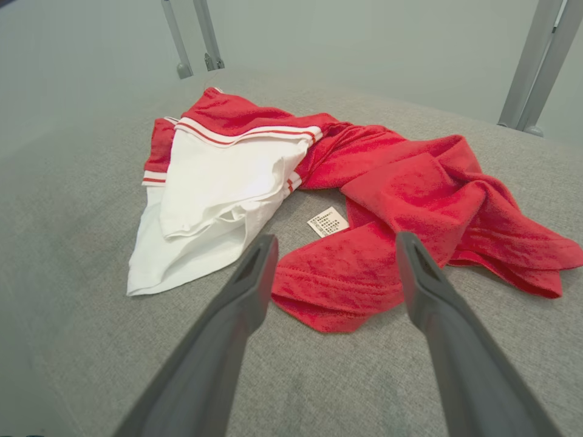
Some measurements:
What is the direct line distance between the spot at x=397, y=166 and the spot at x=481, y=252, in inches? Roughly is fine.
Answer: 3 inches.
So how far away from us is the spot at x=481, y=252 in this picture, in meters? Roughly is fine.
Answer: 0.18 meters.
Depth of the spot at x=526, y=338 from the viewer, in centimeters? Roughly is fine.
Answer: 15 centimeters.
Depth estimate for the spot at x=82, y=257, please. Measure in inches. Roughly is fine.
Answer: 11 inches.
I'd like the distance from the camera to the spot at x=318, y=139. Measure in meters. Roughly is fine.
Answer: 0.26 meters.
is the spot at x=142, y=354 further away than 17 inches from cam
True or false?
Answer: False.
